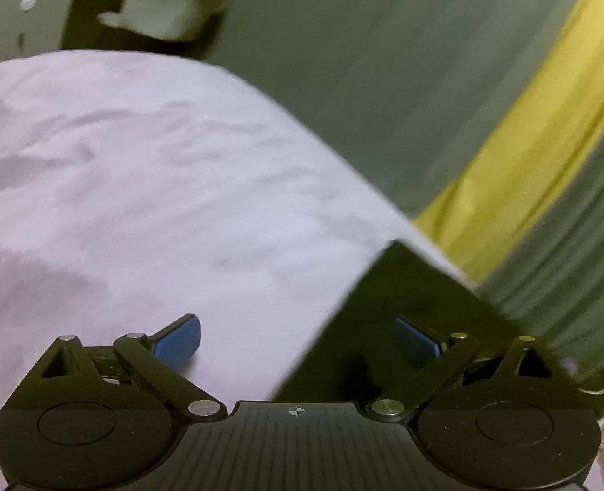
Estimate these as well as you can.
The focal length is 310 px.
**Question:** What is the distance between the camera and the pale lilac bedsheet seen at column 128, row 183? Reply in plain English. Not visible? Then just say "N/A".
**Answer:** Looks like 0.225 metres.

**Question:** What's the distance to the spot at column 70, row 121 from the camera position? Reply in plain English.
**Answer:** Somewhere near 0.226 metres.

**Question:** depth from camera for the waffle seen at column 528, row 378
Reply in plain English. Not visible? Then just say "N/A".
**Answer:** N/A

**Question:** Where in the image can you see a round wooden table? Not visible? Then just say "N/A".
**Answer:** N/A

